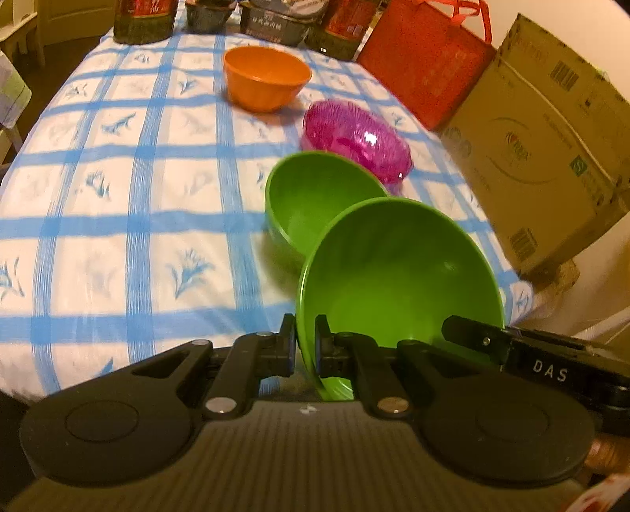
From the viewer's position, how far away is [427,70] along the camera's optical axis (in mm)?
573

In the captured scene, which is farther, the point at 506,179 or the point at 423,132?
the point at 423,132

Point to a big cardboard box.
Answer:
(551, 138)

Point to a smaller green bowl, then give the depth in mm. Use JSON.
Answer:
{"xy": [315, 193], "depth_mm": 344}

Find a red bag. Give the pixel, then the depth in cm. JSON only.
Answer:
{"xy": [421, 59], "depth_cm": 57.1}

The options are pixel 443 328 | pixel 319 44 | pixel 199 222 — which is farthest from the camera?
pixel 319 44

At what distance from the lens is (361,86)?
63.5 centimetres

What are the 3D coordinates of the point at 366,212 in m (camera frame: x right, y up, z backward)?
(0.035, 0.022, -0.169)

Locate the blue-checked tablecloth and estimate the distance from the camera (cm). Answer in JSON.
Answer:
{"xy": [117, 196], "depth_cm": 28.6}

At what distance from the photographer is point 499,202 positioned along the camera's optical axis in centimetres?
50.4

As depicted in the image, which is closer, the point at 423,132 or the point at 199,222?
the point at 199,222

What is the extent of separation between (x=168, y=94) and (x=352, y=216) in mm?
421

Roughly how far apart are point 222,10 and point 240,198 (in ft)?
1.809

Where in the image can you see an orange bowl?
[264,79]

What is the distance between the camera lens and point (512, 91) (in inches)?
16.72

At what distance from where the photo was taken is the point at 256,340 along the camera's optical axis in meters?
0.100

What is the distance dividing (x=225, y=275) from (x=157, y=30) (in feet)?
2.008

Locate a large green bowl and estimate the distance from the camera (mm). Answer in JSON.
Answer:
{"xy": [401, 275], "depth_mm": 208}

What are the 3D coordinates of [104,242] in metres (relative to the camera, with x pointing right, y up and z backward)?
(-0.214, 0.008, -0.256)

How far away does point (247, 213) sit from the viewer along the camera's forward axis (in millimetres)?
339

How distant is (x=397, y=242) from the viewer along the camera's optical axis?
193mm

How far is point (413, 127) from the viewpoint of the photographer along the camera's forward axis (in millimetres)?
611

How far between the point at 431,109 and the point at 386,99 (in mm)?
114
